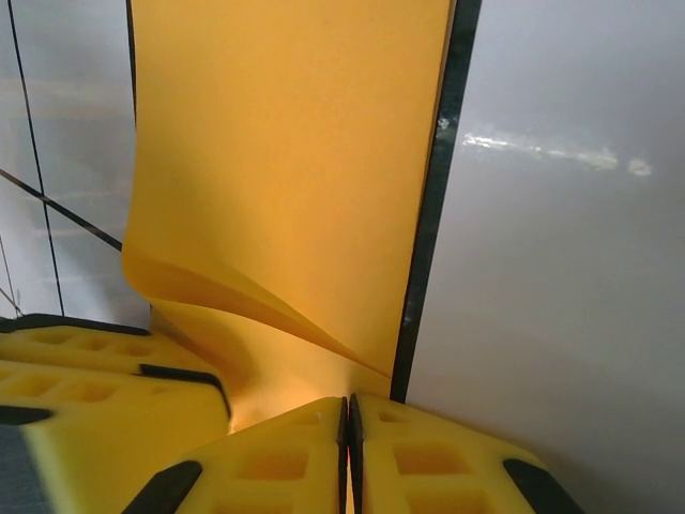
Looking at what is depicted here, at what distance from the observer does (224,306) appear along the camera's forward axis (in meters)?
0.119

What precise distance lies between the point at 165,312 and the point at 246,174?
0.065 metres

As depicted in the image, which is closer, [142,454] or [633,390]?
[633,390]

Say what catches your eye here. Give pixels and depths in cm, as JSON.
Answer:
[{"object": "paper", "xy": [289, 161], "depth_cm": 8.9}]

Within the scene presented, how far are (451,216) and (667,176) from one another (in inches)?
1.13

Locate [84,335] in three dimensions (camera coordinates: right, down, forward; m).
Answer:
(-0.076, 0.022, 0.123)

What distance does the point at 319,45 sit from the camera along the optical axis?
7.7 cm

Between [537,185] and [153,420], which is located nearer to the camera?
[537,185]

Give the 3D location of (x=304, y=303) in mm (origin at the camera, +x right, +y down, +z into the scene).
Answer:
(-9, 10, 97)

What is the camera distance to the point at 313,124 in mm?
83

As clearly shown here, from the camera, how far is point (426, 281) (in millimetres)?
75

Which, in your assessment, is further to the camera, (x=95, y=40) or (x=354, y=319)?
(x=95, y=40)

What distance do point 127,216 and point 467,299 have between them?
12.4cm

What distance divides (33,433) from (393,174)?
0.083 m

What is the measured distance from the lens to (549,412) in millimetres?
66

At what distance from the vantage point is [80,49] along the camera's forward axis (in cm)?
13.9

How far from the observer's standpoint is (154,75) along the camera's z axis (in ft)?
0.374

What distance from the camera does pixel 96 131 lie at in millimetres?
146
